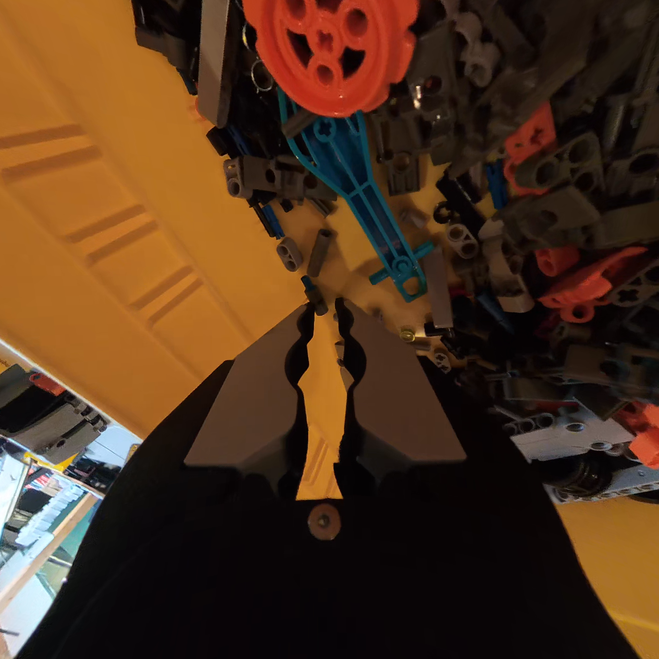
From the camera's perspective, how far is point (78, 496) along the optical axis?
13.299 ft

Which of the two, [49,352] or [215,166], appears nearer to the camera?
[49,352]

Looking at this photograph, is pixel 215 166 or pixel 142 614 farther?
pixel 215 166

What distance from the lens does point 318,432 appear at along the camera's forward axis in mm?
150

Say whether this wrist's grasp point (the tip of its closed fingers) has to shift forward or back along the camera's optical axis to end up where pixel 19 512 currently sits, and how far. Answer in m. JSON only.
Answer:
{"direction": "forward", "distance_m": 3.457}

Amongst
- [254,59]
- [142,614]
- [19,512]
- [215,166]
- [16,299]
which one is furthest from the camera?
[19,512]

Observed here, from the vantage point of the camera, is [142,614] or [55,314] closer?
[142,614]

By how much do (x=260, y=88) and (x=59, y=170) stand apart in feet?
0.205

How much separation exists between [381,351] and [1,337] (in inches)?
4.06

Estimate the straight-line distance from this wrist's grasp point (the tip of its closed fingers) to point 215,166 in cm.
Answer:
8.1

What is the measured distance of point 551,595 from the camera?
4.2cm

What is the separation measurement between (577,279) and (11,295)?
0.488 ft

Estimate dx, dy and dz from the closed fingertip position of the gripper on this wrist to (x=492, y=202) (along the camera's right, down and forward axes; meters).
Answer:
(0.060, -0.032, -0.054)

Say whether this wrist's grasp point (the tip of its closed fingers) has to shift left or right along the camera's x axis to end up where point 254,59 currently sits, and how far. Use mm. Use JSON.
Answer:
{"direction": "left", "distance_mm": 23}

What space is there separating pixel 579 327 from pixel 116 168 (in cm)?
16.6

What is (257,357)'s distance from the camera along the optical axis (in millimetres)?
96

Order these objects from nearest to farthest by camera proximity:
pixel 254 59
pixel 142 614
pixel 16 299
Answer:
pixel 142 614 → pixel 16 299 → pixel 254 59

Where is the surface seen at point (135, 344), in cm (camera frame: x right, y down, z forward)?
(-6.2, 0.5, 8.8)

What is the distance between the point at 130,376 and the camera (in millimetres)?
87

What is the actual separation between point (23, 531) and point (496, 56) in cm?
647.3

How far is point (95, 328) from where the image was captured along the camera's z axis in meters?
0.080

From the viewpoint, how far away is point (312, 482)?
0.142 m

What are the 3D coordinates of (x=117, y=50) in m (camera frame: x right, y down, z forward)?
(-0.067, -0.088, 0.087)

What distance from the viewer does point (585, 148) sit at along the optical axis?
0.069 metres

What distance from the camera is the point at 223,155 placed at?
113mm

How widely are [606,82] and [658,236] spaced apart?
0.121ft

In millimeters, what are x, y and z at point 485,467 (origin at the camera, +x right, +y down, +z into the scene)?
(35, 31, 63)
